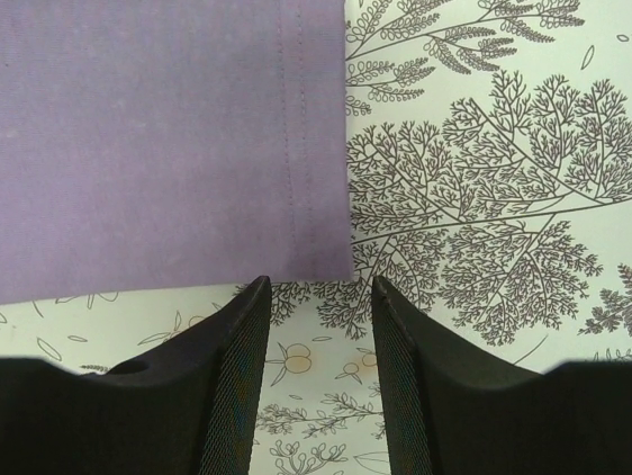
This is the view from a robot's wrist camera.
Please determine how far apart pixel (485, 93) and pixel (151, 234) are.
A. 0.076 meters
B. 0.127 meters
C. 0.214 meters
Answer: B
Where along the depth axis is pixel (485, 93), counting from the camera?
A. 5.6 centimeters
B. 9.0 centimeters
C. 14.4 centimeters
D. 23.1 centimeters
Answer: C
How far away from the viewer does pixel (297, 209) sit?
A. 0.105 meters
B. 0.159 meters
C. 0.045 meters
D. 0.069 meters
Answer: B
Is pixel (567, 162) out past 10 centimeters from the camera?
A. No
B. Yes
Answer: B
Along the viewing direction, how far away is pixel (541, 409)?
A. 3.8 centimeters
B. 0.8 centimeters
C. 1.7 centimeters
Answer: A
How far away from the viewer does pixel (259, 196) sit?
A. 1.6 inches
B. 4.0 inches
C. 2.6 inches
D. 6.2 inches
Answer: D
